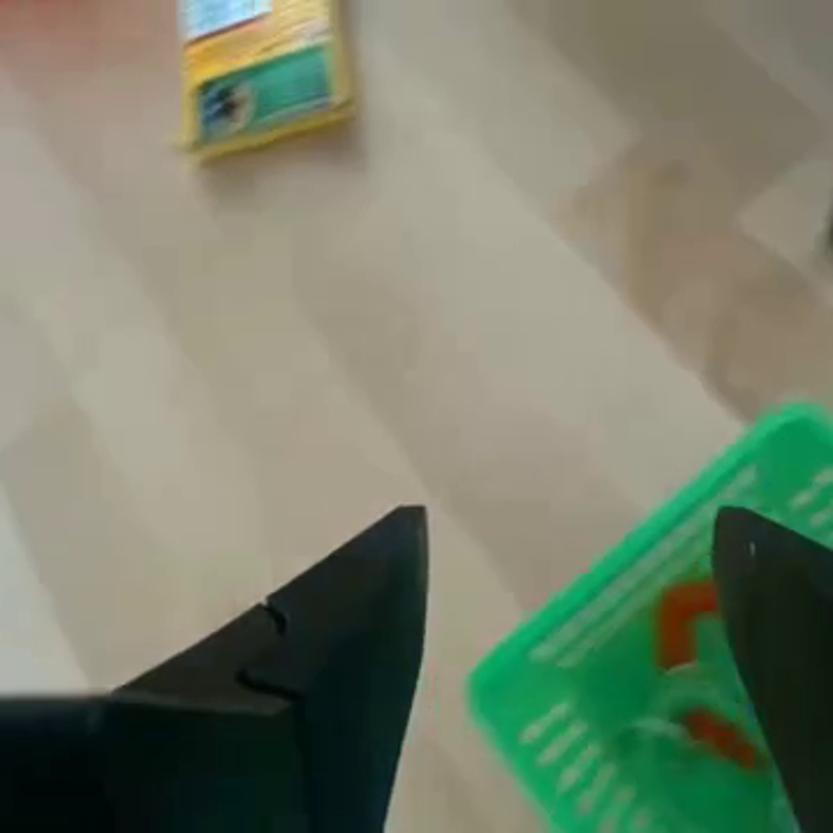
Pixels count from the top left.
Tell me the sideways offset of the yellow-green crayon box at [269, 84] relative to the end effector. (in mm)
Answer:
111 mm to the left
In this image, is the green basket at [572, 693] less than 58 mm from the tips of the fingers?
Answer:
Nope
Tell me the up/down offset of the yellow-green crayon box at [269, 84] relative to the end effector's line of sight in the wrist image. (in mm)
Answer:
75 mm up
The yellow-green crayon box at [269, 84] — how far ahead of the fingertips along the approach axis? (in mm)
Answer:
Approx. 240 mm
